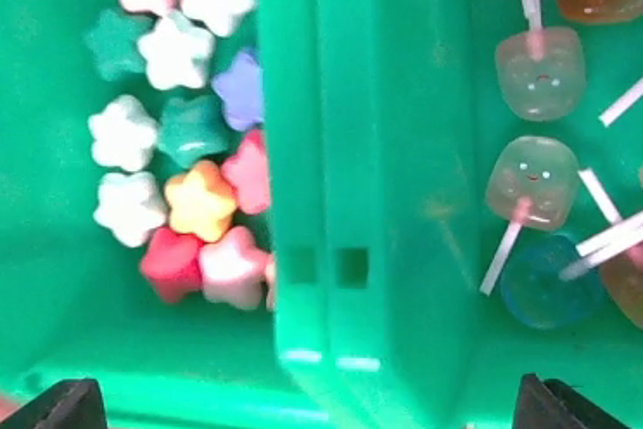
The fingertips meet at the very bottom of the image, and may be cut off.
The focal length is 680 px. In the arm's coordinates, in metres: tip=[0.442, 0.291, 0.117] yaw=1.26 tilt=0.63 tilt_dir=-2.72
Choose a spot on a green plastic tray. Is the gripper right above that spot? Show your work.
Green plastic tray: at (432, 355)
Going straight down, the gripper lands at: (357, 387)
Gap right in the image ≈ 0.006 m
Gap up in the image ≈ 0.000 m
Image right, in the arm's axes = (cos(yaw), sin(yaw)) = (cos(1.26), sin(1.26)) = (0.306, 0.952)
Image up, in the arm's axes = (-sin(yaw), cos(yaw)) = (-0.952, 0.306)
Move = gap right × image right + gap up × image up = 0.006 × (0.306, 0.952) + 0.000 × (-0.952, 0.306) = (0.002, 0.006) m
Goal = tip + move = (0.442, 0.291) + (0.002, 0.006) = (0.444, 0.297) m
Length of the move = √(0.002² + 0.006²) = 0.006 m
Lined up (within 0.02 m)? 0.006 < 0.02, so yes
